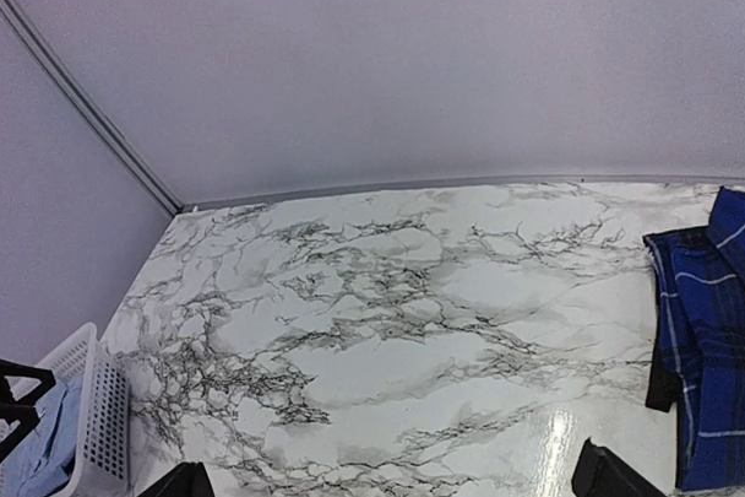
Moving forward 27cm, would the gripper's fingertips go farther than the dark navy plaid shirt near x=718, y=270? Reply YES or NO. -> YES
the move from the dark navy plaid shirt near x=718, y=270 to the collar near x=743, y=217 in camera left/right, up/down, forward/back? -> right: 3.4cm; up: 4.4cm; back: 0.2cm
